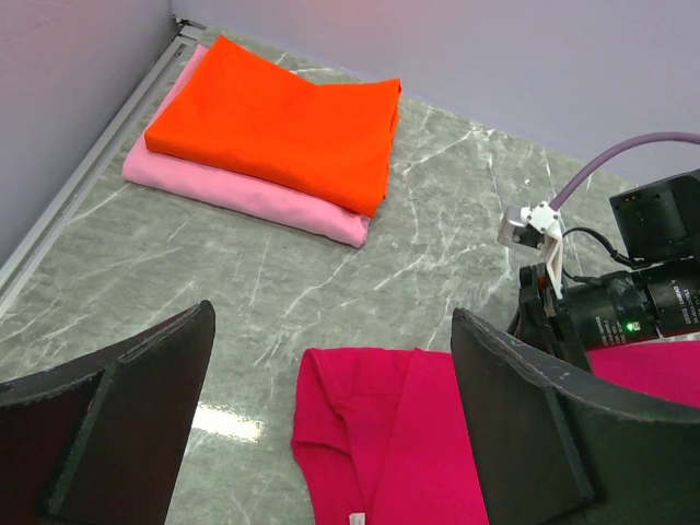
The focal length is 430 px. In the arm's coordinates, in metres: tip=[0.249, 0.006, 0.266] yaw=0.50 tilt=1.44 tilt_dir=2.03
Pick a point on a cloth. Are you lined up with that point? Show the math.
Cloth: pixel (248, 117)
Where the gripper would land, going straight down: (259, 440)
Offset right in the picture ≈ -0.056 m
Offset up in the picture ≈ 0.331 m
Picture right, in the arm's axes = (cos(yaw), sin(yaw)) = (cos(0.50), sin(0.50)) = (0.878, 0.479)
Picture up, in the arm's axes = (-sin(yaw), cos(yaw)) = (-0.479, 0.878)
Move = offset right · picture right + offset up · picture up = -0.056 · (0.878, 0.479) + 0.331 · (-0.479, 0.878) = (-0.208, 0.264) m
Goal = tip + move = (0.249, 0.006) + (-0.208, 0.264) = (0.041, 0.270) m
Distance to move = √((-0.208)² + 0.264²) = 0.336 m
Lined up (within 0.02 m)? 0.336 ≥ 0.02, so no
